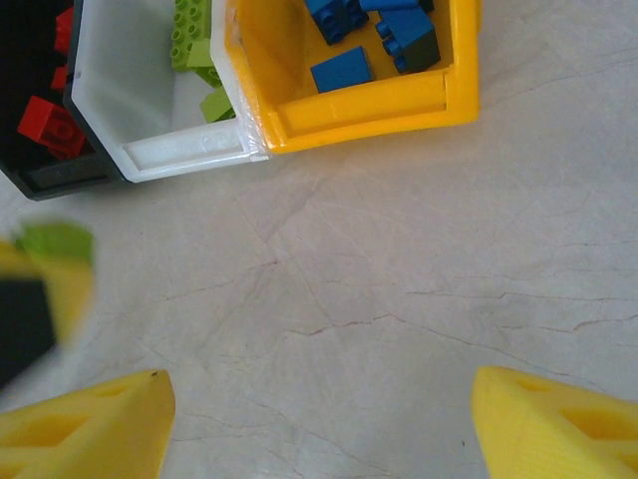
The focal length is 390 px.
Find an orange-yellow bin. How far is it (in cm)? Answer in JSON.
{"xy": [275, 42], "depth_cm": 23.6}
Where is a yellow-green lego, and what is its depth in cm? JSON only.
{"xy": [195, 24], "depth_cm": 31.0}
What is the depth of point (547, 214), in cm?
20.0
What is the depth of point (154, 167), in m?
0.275
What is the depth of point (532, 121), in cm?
21.0
